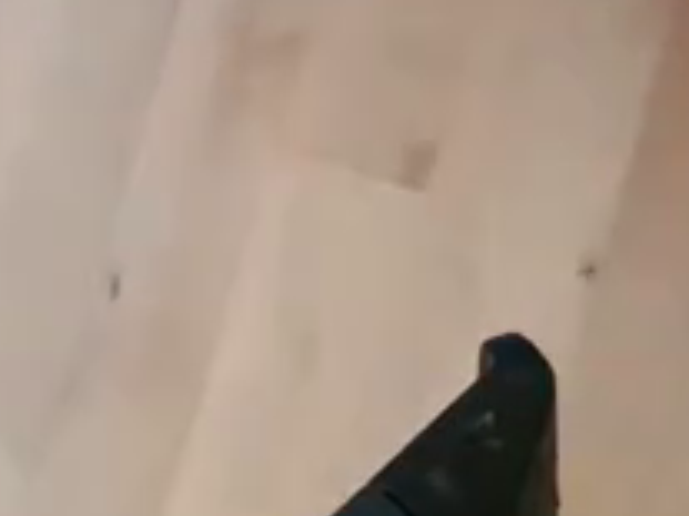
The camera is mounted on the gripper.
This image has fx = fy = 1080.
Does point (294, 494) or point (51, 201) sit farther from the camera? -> Point (51, 201)
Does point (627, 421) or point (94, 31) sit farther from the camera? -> Point (94, 31)
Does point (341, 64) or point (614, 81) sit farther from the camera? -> Point (341, 64)
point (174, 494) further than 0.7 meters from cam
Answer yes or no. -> No
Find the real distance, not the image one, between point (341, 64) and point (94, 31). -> Around 0.087 meters
